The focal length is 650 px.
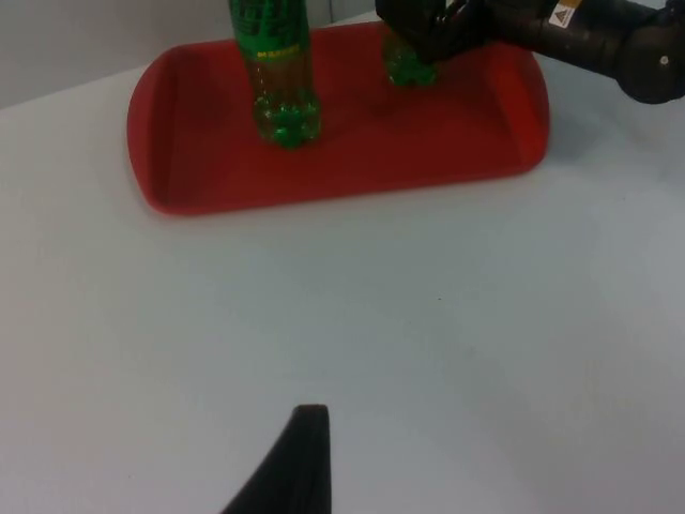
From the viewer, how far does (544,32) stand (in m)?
0.474

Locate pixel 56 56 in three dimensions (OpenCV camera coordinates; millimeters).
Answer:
(-296, -217, 675)

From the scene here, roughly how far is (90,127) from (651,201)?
525mm

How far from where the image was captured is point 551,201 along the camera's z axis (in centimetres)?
55.2

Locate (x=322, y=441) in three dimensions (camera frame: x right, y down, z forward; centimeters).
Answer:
(-0.4, 2.7, 10.2)

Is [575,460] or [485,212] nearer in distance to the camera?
[575,460]

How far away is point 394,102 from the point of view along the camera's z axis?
64.8cm

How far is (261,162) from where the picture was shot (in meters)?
0.603

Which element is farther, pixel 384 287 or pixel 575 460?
pixel 384 287

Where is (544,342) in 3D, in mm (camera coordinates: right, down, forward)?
(139, 52, 465)

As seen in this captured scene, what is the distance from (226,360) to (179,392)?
39 millimetres

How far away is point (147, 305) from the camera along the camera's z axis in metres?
0.509

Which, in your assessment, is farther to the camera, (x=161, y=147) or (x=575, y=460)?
(x=161, y=147)

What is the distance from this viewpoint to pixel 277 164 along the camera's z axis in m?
0.599

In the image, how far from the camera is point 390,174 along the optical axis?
22.90 inches

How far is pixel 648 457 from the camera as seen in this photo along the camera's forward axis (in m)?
0.408

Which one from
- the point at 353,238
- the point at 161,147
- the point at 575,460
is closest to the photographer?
the point at 575,460

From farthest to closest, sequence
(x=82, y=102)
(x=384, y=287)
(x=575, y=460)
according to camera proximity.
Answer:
(x=82, y=102) > (x=384, y=287) > (x=575, y=460)

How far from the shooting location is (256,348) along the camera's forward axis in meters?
0.477

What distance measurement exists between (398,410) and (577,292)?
165 millimetres

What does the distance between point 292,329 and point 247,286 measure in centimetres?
5.7

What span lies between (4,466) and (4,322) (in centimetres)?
12.2

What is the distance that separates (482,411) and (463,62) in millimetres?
395
